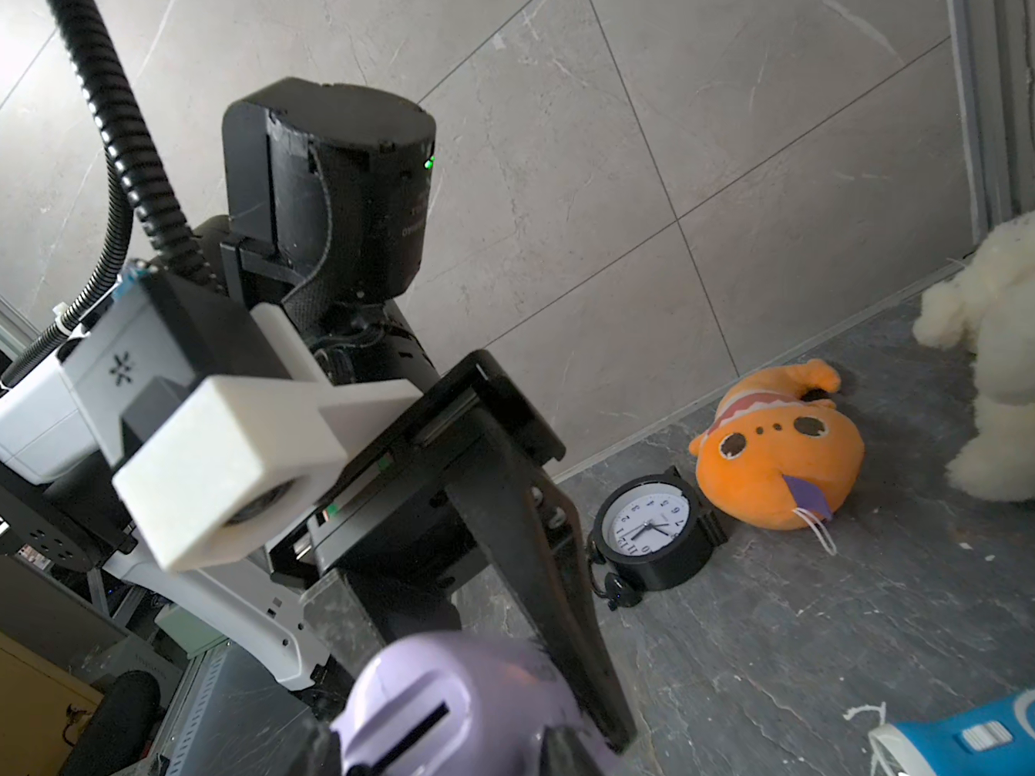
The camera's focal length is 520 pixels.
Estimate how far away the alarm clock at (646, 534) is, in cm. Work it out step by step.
Physical size ≈ 11.0 cm
Opposite edges: (623, 484), (671, 586)
Size in the image = sqrt((671 - 623)^2 + (586 - 484)^2) = 113 px
Distance from the camera = focal length * physical size / size in the image = 520 * 11.0 / 113 = 50.6 cm
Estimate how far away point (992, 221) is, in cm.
55.4
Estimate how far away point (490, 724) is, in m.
0.101
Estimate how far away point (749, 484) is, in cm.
41.1
